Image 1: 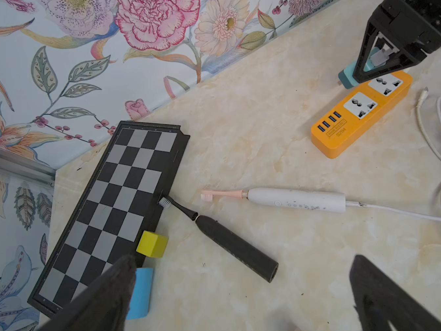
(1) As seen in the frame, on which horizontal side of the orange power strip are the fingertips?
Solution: left
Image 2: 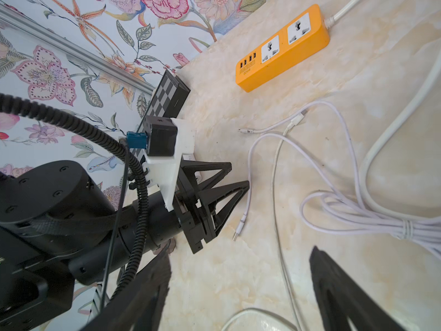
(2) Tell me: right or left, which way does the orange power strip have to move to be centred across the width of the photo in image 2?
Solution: left
